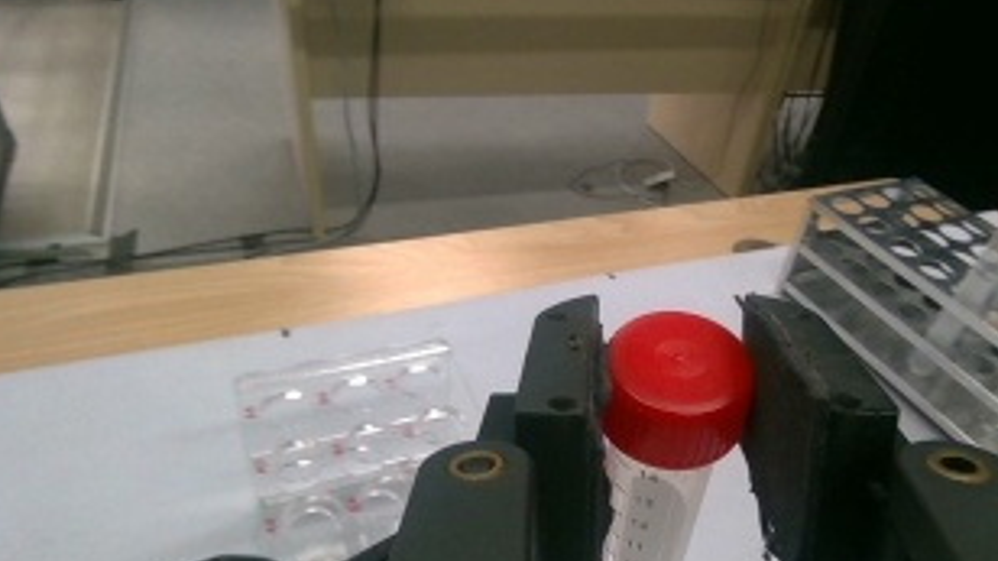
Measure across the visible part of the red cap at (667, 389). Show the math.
True span ≈ 1.9 cm
Endpoints: (613, 385), (748, 397)
Span in the image = √((748 - 613)² + (397 - 385)²) = 136 px
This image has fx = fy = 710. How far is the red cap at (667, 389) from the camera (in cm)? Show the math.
Distance = focal length × true span / span in the image = 710 × 1.9 / 136 = 9.9 cm
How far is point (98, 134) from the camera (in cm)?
185.2
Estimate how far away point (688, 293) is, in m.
0.459
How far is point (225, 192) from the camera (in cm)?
171.8
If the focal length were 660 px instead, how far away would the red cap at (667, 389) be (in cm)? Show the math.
Distance = focal length × true span / span in the image = 660 × 1.9 / 136 = 9.2 cm
